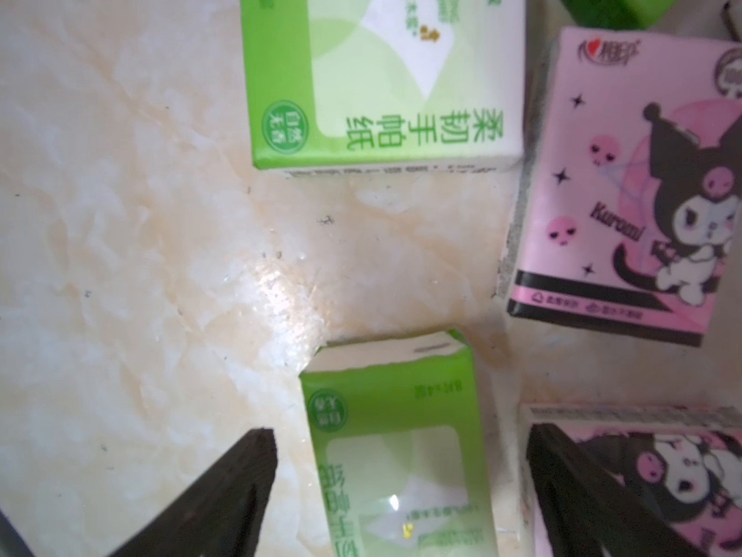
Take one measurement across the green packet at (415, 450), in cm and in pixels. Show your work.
Actual span ~ 4.9 cm
Opposite edges: (316, 464), (483, 442)
Apparent span = sqrt((483 - 316)**2 + (464 - 442)**2) = 168 px
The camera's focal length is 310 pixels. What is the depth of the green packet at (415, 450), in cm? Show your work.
Distance = focal length * actual span / apparent span = 310 * 4.9 / 168 = 9.0 cm
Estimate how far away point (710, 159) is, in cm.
7.7
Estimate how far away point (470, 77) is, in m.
0.077
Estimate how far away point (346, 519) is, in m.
0.094
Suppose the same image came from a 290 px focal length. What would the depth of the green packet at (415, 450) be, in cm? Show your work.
Distance = focal length * actual span / apparent span = 290 * 4.9 / 168 = 8.5 cm
